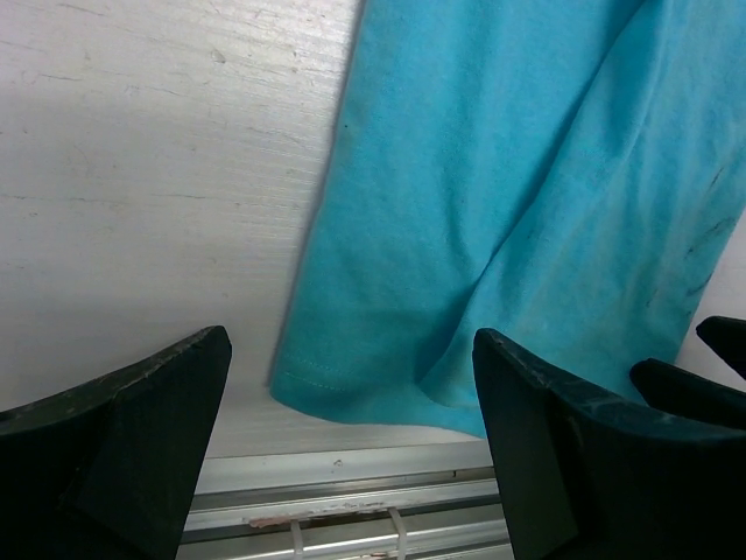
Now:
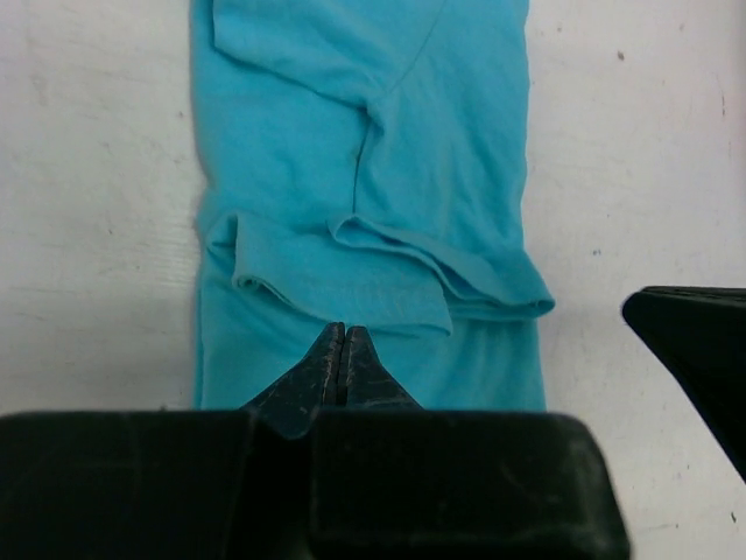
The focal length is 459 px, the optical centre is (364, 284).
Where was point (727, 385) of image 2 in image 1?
out of view
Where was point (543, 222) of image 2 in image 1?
out of view
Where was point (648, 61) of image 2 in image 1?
out of view
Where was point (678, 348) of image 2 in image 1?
moved
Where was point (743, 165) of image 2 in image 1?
out of view
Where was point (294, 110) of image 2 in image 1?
out of view
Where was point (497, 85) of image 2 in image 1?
out of view
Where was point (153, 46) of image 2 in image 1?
out of view
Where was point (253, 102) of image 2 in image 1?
out of view
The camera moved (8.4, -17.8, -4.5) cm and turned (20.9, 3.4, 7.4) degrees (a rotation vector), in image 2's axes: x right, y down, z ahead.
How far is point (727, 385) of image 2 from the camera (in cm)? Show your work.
Match in image 1: out of view, so can't triangulate
Estimated depth ≈ 14.5 cm
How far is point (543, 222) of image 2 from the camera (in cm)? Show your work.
Match in image 1: out of view, so can't triangulate
Estimated depth ≈ 28.4 cm
